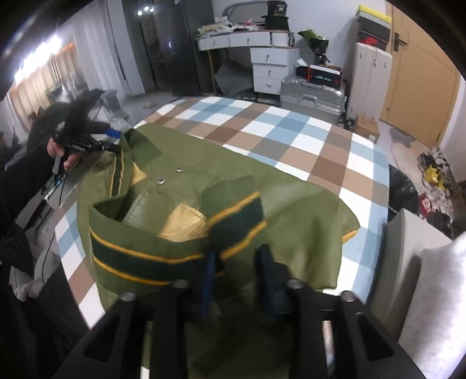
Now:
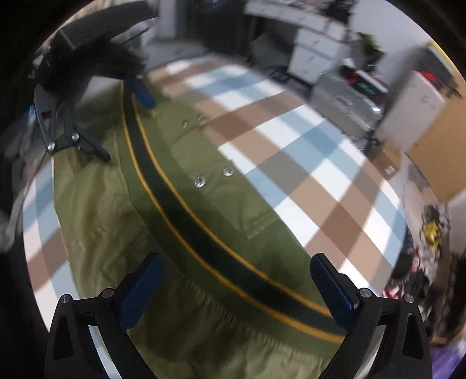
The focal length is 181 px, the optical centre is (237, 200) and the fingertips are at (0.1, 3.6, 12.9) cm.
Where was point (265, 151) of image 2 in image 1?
[253, 141]
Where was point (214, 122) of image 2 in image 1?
[210, 135]
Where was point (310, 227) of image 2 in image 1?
[303, 174]
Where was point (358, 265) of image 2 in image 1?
[353, 190]
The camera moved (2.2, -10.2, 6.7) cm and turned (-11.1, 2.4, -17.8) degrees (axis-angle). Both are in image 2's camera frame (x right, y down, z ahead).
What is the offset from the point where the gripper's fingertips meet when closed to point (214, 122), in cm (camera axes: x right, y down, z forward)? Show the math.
In image 1: (210, 135)
Lens distortion: small
Corrected for the turn = (210, 135) rotated by (11.1, -2.4, 17.8) degrees = (228, 85)
Parallax in y = 85 - 122 = -37 px
Pixels from centre = 85 - 200 = -115 px
Depth = (focal length * move down - pixels from centre * move ahead) / parallax = (181 * (-10.2) - (-115) * 6.7) / (-37) = (-1846.2 - (-770.5)) / (-37) = -1075.7 / (-37) = 29.1 cm
Right of the camera ~ -4.0 cm
Down from the camera ~ -13.7 cm
From the fingertips = (right, down, depth) - fingertips = (-4.0, -13.7, 29.1) - (0.1, 3.6, 12.9) = (-4.1, -17.3, 16.2) cm
Between the fingers? no
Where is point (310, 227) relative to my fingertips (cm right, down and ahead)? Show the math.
In image 1: (303, 174)
Lens distortion: small
Corrected for the turn = (303, 174) rotated by (11.1, -2.4, 17.8) degrees = (307, 159)
Parallax in y = 159 - 227 = -68 px
Pixels from centre = 159 - 200 = -41 px
Depth = (focal length * move down - pixels from centre * move ahead) / parallax = (181 * (-10.2) - (-41) * 6.7) / (-68) = (-1846.2 - (-274.7)) / (-68) = -1571.5 / (-68) = 23.1 cm
Right of the camera ~ 10.0 cm
Down from the camera ~ 3.6 cm
From the fingertips = (right, down, depth) - fingertips = (10.0, 3.6, 23.1) - (0.1, 3.6, 12.9) = (9.9, 0.0, 10.2) cm
Between the fingers? no
